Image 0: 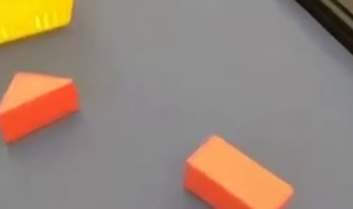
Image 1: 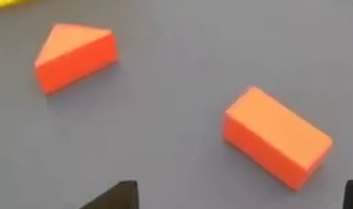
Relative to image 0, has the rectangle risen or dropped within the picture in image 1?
risen
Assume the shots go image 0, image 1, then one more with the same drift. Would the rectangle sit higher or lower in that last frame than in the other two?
higher
